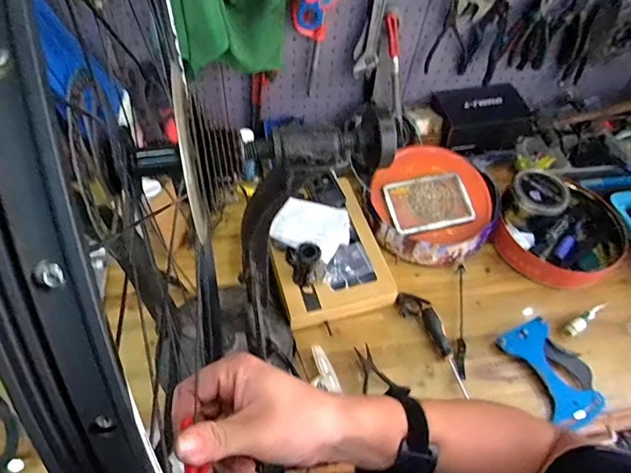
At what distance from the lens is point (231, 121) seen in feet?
3.40

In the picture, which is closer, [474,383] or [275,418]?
[275,418]

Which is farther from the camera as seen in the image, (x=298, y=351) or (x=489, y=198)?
(x=489, y=198)

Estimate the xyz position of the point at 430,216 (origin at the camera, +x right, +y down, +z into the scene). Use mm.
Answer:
(260, -46, 941)

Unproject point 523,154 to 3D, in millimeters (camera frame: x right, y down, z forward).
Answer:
(558, -221, 1120)

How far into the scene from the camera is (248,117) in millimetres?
1042

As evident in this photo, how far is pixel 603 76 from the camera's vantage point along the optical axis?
1115 millimetres

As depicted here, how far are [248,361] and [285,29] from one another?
2.513ft

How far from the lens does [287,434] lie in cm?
27.4

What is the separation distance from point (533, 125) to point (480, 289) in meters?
0.48

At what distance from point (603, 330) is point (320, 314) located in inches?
23.65

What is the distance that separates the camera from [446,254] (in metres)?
0.89

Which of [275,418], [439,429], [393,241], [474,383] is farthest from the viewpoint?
[393,241]

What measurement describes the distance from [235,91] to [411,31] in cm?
42.5

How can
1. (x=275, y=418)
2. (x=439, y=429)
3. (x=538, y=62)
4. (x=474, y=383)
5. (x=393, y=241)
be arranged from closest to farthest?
1. (x=275, y=418)
2. (x=439, y=429)
3. (x=474, y=383)
4. (x=393, y=241)
5. (x=538, y=62)

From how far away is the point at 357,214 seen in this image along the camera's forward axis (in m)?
0.93

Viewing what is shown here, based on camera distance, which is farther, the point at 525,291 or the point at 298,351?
the point at 525,291

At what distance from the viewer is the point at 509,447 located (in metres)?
0.36

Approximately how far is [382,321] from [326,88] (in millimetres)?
581

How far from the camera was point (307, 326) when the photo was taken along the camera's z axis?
30.60 inches

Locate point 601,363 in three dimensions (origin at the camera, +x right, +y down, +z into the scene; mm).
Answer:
(567, 253, 831)

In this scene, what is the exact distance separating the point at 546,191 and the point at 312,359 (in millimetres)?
662

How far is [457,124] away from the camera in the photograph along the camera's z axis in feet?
3.55
